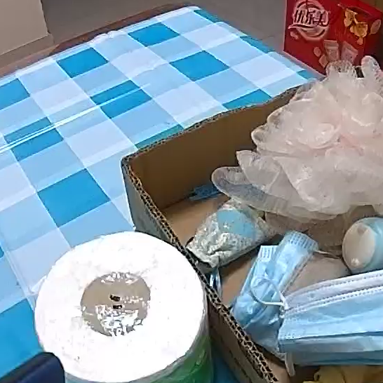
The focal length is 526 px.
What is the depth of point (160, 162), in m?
0.405
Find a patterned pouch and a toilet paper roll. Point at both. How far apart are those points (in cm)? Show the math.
Patterned pouch: pixel (228, 234), depth ~ 38.4 cm
Toilet paper roll: pixel (122, 318), depth ~ 27.4 cm
Offset in the image plane ~ 7.1 cm
Depth offset = 38.4 - 27.4 = 11.0 cm
Straight-line distance = sqrt(offset in the image plane**2 + depth offset**2) = sqrt(7.1**2 + 11.0**2) = 13.1 cm
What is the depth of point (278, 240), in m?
0.409
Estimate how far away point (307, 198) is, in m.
0.342
